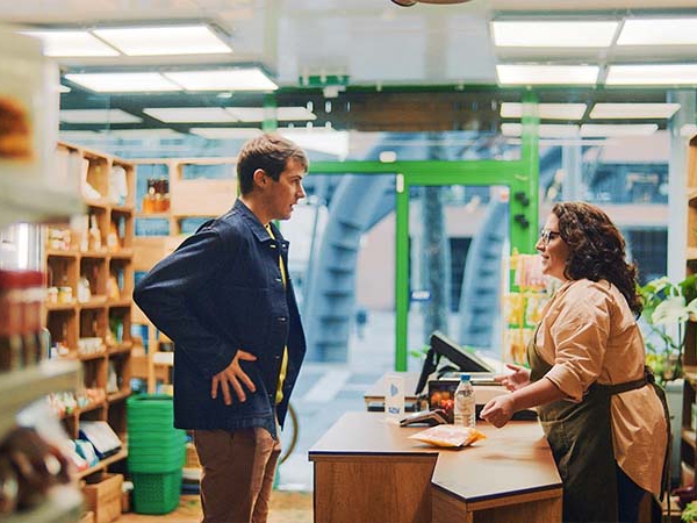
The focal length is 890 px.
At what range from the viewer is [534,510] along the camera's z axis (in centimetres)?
259

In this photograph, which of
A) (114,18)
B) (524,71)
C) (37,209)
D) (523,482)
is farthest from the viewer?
(524,71)

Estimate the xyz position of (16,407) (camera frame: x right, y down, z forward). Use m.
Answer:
(-0.47, 0.21, 1.26)

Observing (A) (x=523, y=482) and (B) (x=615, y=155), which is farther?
(B) (x=615, y=155)

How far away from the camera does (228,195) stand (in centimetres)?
649

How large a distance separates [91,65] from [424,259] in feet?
9.52

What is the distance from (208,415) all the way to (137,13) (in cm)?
318

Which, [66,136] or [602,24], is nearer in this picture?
[602,24]

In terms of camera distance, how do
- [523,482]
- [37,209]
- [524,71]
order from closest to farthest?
[37,209], [523,482], [524,71]

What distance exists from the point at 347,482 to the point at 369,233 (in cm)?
432

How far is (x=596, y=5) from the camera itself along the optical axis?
501 cm

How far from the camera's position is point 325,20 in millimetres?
5312

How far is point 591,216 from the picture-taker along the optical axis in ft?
10.6

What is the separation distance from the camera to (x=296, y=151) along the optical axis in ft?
9.79

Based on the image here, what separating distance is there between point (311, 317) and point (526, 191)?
80.1 inches

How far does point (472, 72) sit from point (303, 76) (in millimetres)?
1274

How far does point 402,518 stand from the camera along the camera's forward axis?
2.93 m

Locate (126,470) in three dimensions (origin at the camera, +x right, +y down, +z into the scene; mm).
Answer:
(-1547, 1450, 6180)

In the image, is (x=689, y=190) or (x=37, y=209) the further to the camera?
(x=689, y=190)

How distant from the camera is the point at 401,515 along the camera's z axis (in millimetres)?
2924

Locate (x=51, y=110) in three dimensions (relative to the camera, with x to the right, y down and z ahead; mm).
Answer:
(-461, -233, 1379)

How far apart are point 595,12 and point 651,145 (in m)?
1.98

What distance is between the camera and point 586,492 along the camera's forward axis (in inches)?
119
